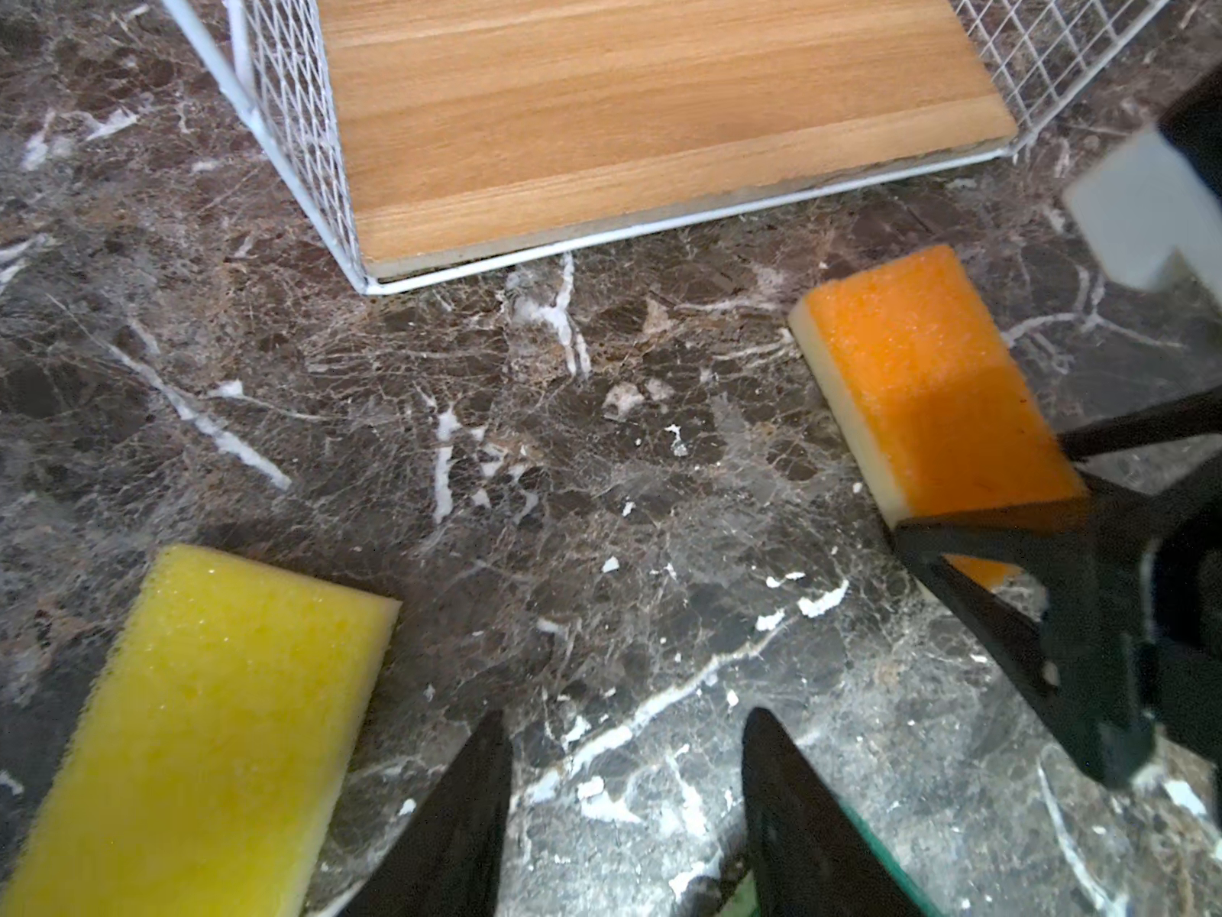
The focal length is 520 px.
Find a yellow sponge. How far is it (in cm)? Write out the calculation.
Pixel: (186, 810)
Endpoints: (79, 719), (333, 803)
Apparent size = √((333 - 79)² + (803 - 719)²) = 268 px
Physical size ≈ 7.2 cm
Depth = focal length × physical size / apparent size = 520 × 7.2 / 268 = 14.0 cm
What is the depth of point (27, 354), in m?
0.187
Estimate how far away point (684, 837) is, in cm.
16.8
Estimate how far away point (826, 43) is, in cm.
23.9
